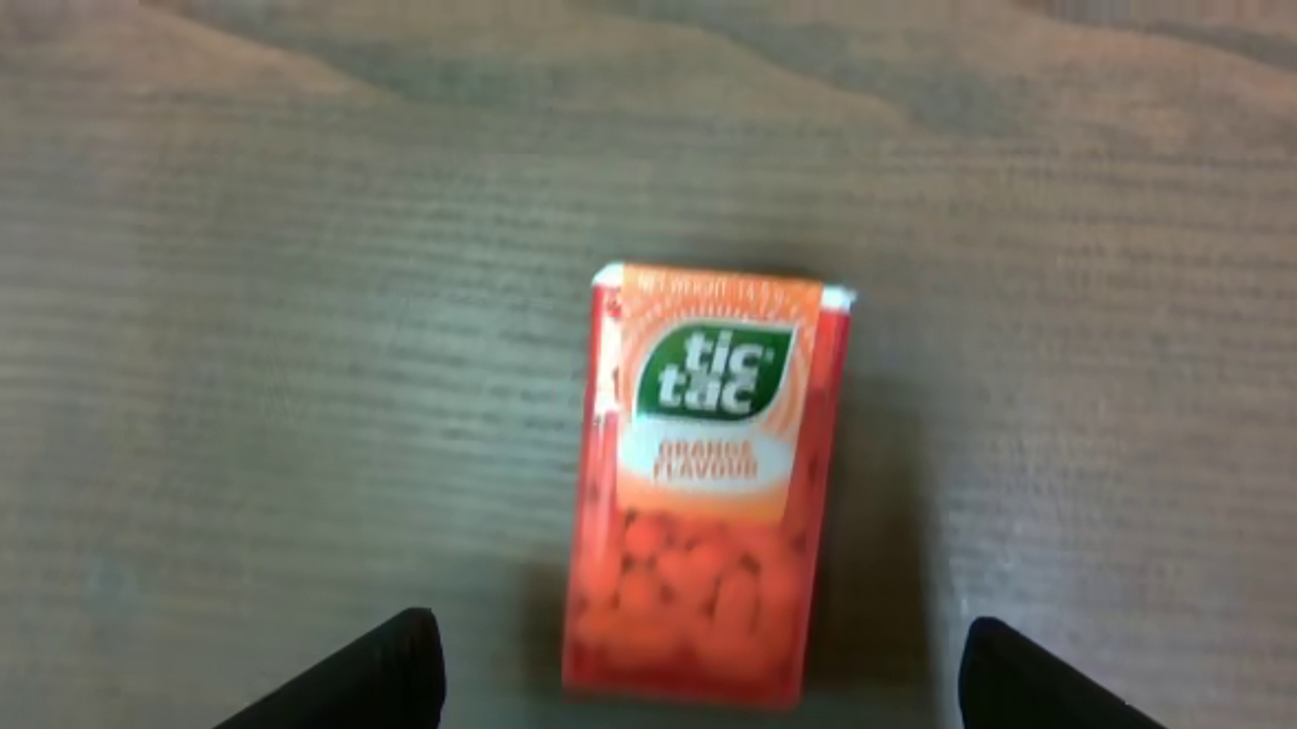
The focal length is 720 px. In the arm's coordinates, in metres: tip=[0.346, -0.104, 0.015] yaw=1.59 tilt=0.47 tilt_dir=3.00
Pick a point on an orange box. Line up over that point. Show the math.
Orange box: at (707, 496)
Spot straight below the gripper: (687, 641)
Offset right in the image ≈ 0.003 m
Offset up in the image ≈ 0.022 m
Image right, in the arm's axes = (cos(yaw), sin(yaw)) = (cos(1.59), sin(1.59)) = (-0.019, 1.000)
Image up, in the arm's axes = (-sin(yaw), cos(yaw)) = (-1.000, -0.019)
Move = offset right × image right + offset up × image up = 0.003 × (-0.019, 1.000) + 0.022 × (-1.000, -0.019) = (-0.022, 0.003) m
Goal = tip + move = (0.346, -0.104) + (-0.022, 0.003) = (0.324, -0.101) m
Length of the move = √((-0.022)² + 0.003²) = 0.022 m
Lined up to begin with (within 0.02 m)? 0.022 ≥ 0.02, so no
